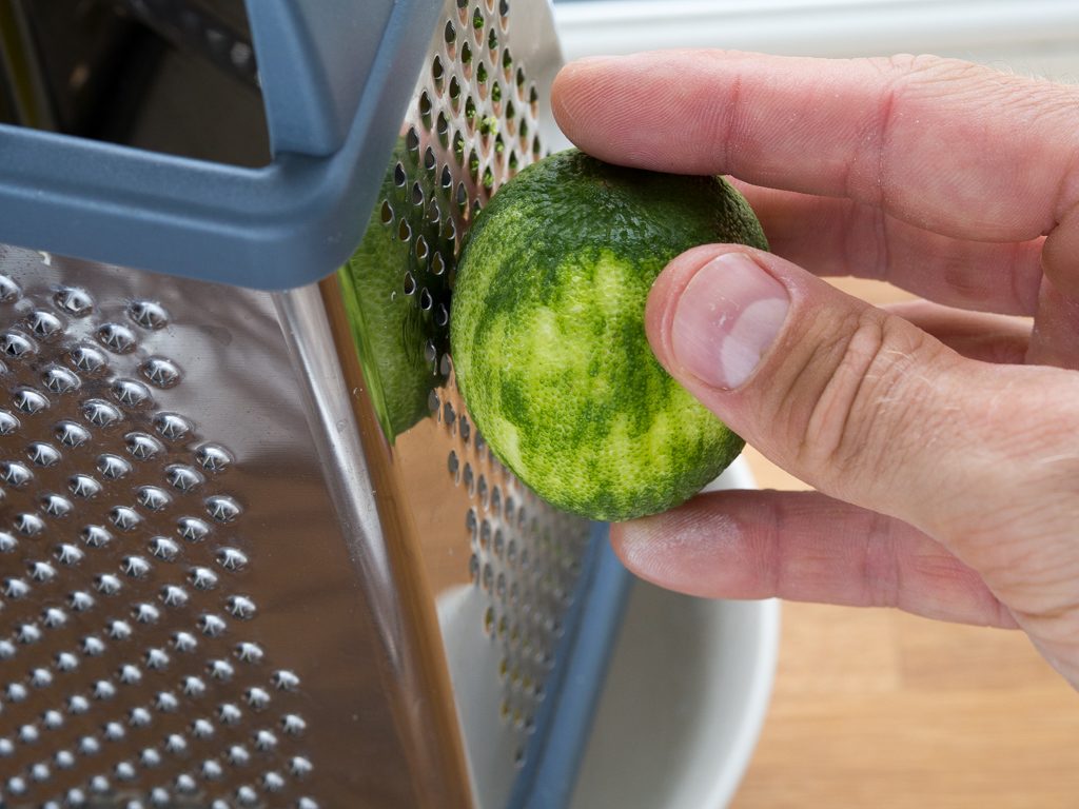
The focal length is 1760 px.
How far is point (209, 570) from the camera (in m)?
0.254
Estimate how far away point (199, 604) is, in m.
0.261
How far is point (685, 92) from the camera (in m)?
0.279
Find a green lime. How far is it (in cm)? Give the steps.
Position in the image: (589, 334)
Opposite edges: (580, 153), (599, 519)
Apparent size = √((599 - 580)² + (519 - 153)²) = 366 px
True size ≈ 5.0 cm
Depth = focal length × true size / apparent size = 1760 × 5.0 / 366 = 24.0 cm
